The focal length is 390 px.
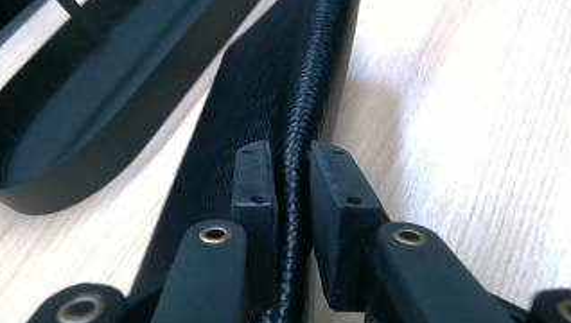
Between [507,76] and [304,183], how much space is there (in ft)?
0.38

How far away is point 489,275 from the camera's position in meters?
0.13

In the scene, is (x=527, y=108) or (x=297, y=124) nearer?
(x=297, y=124)

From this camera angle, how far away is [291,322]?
3.34 inches

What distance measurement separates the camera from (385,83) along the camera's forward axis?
0.620 ft

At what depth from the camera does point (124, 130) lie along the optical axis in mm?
213

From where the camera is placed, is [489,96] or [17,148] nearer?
[489,96]

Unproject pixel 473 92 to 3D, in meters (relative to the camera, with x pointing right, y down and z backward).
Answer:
(0.078, -0.029, -0.169)

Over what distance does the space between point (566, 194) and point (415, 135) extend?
0.05m

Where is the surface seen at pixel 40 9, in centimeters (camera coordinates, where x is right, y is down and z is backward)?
(-31.2, -19.3, -46.4)

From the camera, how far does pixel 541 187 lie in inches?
5.45

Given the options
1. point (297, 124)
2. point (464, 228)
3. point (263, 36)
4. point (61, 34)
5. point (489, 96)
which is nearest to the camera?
point (297, 124)

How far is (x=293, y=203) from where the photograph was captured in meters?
0.10

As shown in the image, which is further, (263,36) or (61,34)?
(61,34)

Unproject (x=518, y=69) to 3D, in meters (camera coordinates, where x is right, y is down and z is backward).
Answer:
(0.095, -0.038, -0.168)

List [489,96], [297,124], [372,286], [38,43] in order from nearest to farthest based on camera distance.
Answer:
[372,286] < [297,124] < [489,96] < [38,43]

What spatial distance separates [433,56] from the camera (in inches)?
7.39

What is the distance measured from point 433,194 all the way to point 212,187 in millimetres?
82

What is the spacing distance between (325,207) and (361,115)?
0.350ft

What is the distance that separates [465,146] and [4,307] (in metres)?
0.24

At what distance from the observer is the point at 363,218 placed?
76mm

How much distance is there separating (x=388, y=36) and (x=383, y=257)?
0.16 m

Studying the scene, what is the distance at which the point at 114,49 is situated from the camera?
315 mm
